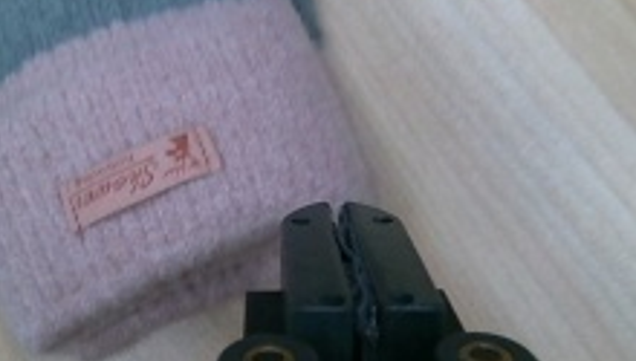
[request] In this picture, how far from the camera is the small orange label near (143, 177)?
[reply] 119 millimeters.
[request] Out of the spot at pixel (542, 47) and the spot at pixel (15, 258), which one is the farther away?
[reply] The spot at pixel (542, 47).
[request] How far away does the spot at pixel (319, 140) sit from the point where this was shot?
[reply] 129 millimeters.
